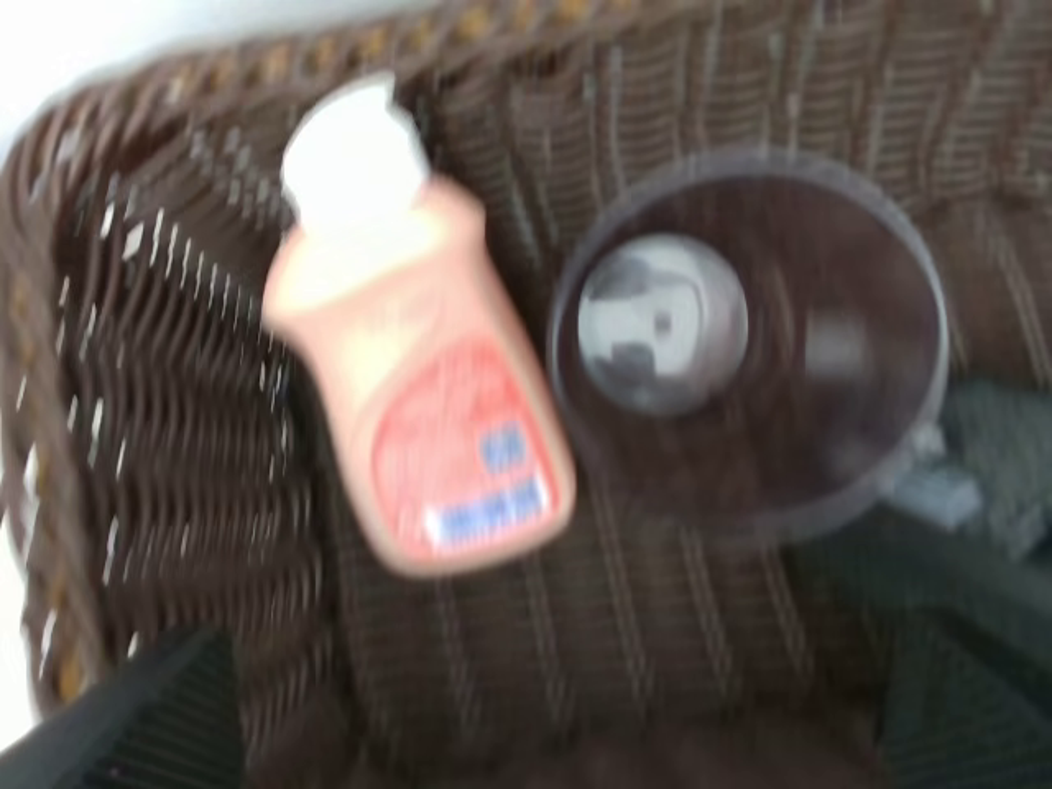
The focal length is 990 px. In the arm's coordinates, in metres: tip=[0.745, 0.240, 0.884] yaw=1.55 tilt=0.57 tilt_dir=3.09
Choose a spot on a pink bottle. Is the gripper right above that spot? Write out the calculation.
Pink bottle: pixel (385, 295)
Spot straight below the gripper: (536, 600)
Error right in the picture ≈ -0.031 m
Error up in the picture ≈ 0.064 m
Picture right, in the arm's axes = (cos(yaw), sin(yaw)) = (cos(1.55), sin(1.55)) = (0.021, 1.000)
Picture up, in the arm's axes = (-sin(yaw), cos(yaw)) = (-1.000, 0.021)
Move = error right · picture right + error up · picture up = -0.031 · (0.021, 1.000) + 0.064 · (-1.000, 0.021) = (-0.065, -0.030) m
Target = tip + move = (0.745, 0.240) + (-0.065, -0.030) = (0.680, 0.210) m
Distance to move = √((-0.065)² + (-0.030)²) = 0.072 m
Lined up (within 0.02 m)? 0.072 ≥ 0.02, so no
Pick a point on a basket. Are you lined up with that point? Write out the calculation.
Basket: pixel (173, 500)
Spot straight below the gripper: (536, 600)
Error right in the picture ≈ -0.079 m
Error up in the picture ≈ 0.024 m
Picture right, in the arm's axes = (cos(yaw), sin(yaw)) = (cos(1.55), sin(1.55)) = (0.021, 1.000)
Picture up, in the arm's axes = (-sin(yaw), cos(yaw)) = (-1.000, 0.021)
Move = error right · picture right + error up · picture up = -0.079 · (0.021, 1.000) + 0.024 · (-1.000, 0.021) = (-0.026, -0.078) m
Target = tip + move = (0.745, 0.240) + (-0.026, -0.078) = (0.719, 0.162) m
Distance to move = √((-0.026)² + (-0.078)²) = 0.082 m
Lined up (within 0.02 m)? 0.082 ≥ 0.02, so no
